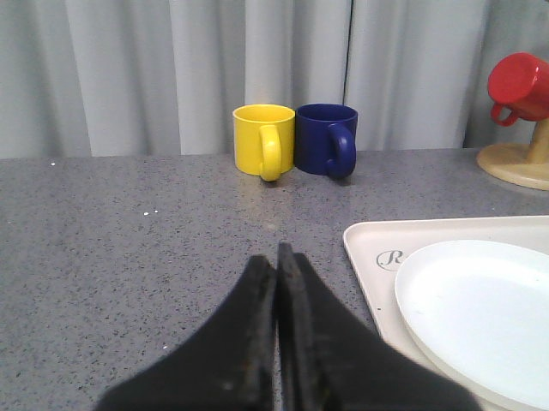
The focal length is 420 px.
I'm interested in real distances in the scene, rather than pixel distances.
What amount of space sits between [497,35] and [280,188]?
0.403 m

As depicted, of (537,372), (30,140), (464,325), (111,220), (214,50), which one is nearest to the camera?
(537,372)

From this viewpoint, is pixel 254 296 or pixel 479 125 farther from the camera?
pixel 479 125

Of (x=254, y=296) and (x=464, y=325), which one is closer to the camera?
(x=254, y=296)

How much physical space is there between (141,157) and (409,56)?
0.442 m

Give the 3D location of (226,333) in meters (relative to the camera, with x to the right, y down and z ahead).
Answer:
(-0.009, 0.027, 0.077)

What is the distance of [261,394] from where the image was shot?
6.2 cm

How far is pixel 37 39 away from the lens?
62.1 centimetres

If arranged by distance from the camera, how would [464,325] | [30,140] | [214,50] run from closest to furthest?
1. [464,325]
2. [214,50]
3. [30,140]

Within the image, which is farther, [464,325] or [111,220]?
[111,220]

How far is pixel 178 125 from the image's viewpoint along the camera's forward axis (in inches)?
26.09

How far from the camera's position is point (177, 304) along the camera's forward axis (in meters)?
0.365

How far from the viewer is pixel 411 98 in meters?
0.661

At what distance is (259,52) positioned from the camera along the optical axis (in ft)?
2.005

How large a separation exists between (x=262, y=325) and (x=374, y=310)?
0.285m

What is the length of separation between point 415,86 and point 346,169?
0.659 ft

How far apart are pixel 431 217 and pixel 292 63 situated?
31.2cm

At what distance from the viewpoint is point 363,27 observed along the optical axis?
59.0 cm

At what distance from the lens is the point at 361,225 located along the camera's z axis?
461 mm

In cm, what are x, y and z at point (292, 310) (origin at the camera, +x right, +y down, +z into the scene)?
(0.4, 2.8, 9.3)

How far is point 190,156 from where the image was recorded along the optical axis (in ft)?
2.198

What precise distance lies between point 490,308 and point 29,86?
2.173 feet

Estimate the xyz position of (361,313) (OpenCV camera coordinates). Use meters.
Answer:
(0.072, 0.107, 0.354)
